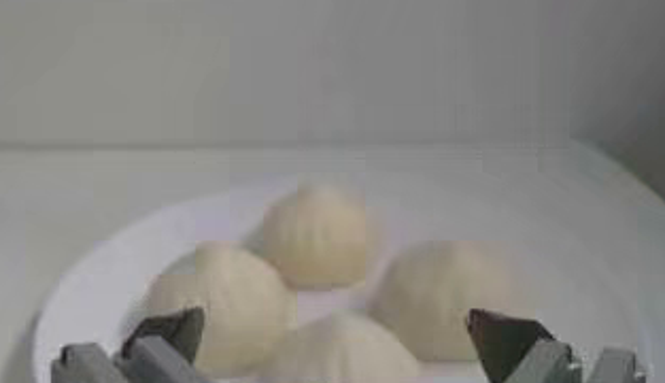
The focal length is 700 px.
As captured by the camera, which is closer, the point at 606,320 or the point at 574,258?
the point at 606,320

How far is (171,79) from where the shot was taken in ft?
2.028

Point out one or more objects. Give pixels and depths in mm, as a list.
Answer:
- plate [94, 313]: 385 mm
- baozi [317, 232]: 418 mm

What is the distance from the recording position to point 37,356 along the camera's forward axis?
0.339 meters

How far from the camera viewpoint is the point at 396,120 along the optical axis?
641mm

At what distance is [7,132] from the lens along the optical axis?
0.632 m

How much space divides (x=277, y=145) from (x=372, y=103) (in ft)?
0.319

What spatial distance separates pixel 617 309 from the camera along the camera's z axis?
0.410 meters

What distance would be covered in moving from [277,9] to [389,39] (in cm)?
10.2

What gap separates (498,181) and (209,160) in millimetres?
260

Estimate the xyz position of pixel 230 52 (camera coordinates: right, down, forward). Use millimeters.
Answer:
(-91, -123, 609)

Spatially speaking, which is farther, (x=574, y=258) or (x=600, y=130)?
(x=600, y=130)

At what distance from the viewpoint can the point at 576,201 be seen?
59.2 centimetres

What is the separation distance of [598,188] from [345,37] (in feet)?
0.845

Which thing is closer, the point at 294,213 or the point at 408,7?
the point at 294,213

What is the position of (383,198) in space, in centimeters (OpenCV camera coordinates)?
(4.1, 0.6, 57.3)

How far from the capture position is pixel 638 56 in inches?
24.48

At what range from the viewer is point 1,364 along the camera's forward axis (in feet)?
1.234
